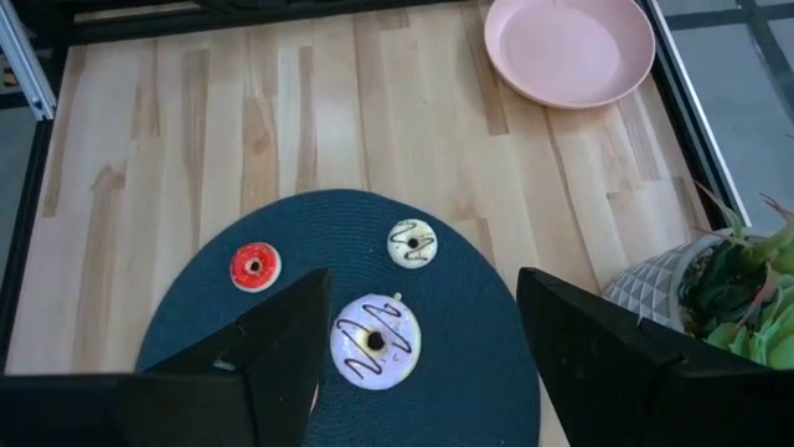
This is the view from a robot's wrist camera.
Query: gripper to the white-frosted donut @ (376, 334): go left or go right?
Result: left
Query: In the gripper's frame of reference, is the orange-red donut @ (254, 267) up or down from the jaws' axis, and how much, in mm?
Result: 128 down
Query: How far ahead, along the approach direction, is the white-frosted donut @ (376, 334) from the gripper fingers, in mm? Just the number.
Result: 218
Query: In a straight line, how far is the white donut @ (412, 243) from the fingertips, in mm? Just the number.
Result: 297
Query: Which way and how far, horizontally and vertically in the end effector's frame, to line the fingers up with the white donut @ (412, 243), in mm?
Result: 7 right, 108 down
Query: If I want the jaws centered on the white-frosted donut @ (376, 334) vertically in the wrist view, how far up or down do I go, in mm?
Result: 174 down
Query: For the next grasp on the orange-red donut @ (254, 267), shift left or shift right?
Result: left
